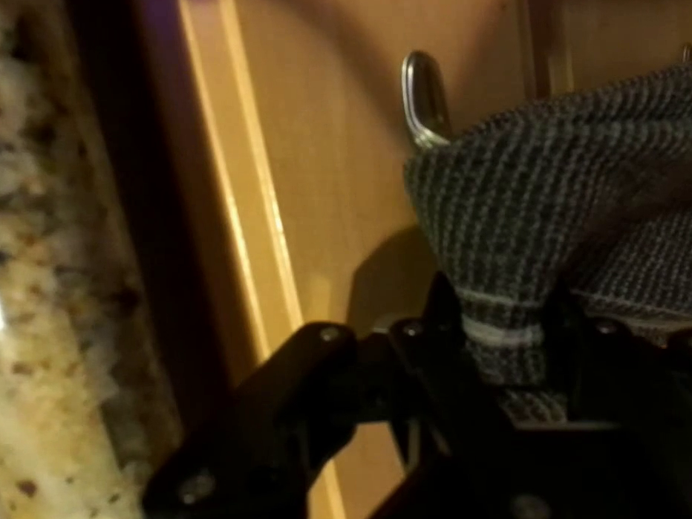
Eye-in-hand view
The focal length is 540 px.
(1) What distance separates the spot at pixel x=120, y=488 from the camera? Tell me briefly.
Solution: The range from the camera to the spot at pixel x=120, y=488 is 11.2 cm.
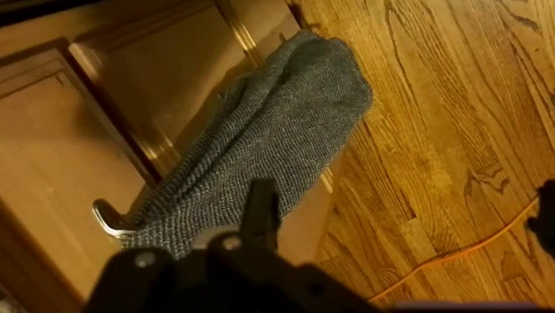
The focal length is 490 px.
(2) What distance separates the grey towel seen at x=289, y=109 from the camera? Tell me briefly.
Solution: The range from the camera to the grey towel seen at x=289, y=109 is 48.5 cm.
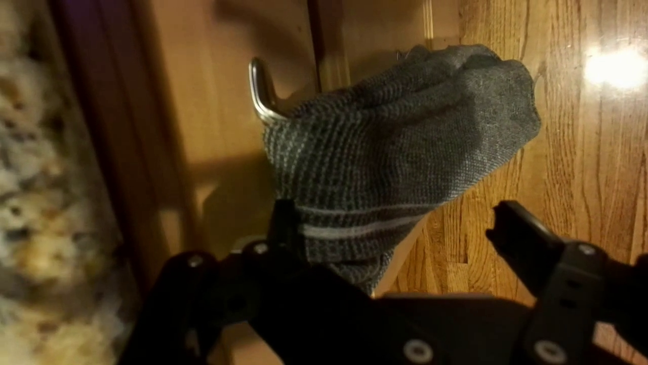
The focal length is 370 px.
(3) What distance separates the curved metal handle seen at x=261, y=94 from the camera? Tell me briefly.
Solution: The range from the camera to the curved metal handle seen at x=261, y=94 is 17.6 cm.
